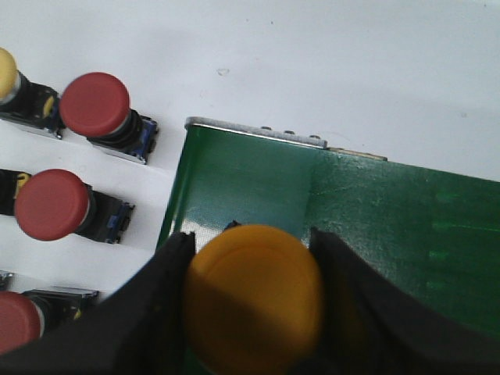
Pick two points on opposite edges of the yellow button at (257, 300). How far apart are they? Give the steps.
True size ≈ 3.7 cm
Edges: (183, 300), (323, 300)
Size in pixels = 323 - 183 = 140 px
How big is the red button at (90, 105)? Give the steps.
True size ≈ 3.7 cm
Edges: (59, 105), (129, 105)
Size in pixels = 129 - 59 = 70 px
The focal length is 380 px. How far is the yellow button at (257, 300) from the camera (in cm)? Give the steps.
Distance from the camera = focal length · true size / size in pixels = 380 · 3.7 / 140 = 10.0 cm
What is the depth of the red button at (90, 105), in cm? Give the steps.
Distance from the camera = focal length · true size / size in pixels = 380 · 3.7 / 70 = 20.1 cm
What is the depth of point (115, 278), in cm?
26.1
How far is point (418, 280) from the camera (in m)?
0.192
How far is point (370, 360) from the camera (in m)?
0.077
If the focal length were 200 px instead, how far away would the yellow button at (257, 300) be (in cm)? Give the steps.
Distance from the camera = focal length · true size / size in pixels = 200 · 3.7 / 140 = 5.3 cm
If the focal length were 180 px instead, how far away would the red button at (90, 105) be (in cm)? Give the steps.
Distance from the camera = focal length · true size / size in pixels = 180 · 3.7 / 70 = 9.5 cm
